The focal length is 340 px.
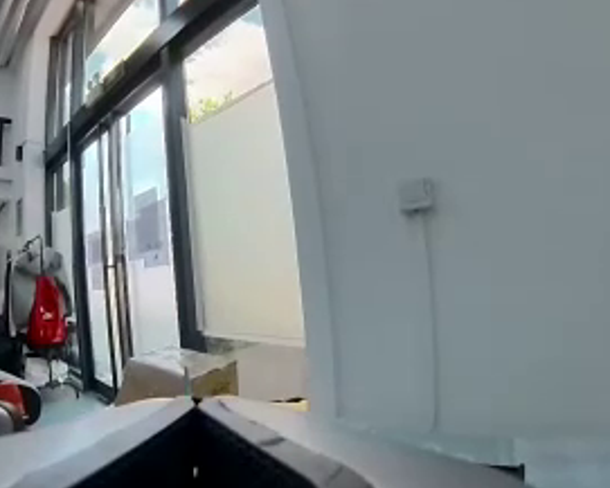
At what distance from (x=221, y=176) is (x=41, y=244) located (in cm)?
214.9

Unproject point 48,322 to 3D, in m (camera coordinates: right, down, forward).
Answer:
(-2.047, 0.673, 2.205)

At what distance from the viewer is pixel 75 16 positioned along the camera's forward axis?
2999 millimetres

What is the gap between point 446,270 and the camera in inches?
33.89

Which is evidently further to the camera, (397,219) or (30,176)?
(30,176)

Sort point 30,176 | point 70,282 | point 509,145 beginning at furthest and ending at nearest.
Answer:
point 30,176 → point 70,282 → point 509,145

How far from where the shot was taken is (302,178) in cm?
105.8

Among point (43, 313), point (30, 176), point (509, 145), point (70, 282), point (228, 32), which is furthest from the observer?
point (30, 176)

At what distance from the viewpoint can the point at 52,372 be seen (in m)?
2.28

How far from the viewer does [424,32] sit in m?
0.86

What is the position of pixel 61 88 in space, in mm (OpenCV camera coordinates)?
(-2818, -1940, 3170)

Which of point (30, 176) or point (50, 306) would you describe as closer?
point (50, 306)

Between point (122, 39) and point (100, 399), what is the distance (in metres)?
3.23

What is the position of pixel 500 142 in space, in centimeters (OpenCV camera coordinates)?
(47.0, -23.1, 78.5)

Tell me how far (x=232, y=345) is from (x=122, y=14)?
3.07 m

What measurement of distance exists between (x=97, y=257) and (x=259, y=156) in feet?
5.87

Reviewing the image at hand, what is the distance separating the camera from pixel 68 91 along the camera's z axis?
2.94 meters

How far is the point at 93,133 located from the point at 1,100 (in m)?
3.09

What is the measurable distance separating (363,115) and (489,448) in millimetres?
840

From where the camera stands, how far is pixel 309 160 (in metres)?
1.04

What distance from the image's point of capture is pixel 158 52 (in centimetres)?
190.7

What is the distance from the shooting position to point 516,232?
0.78 m
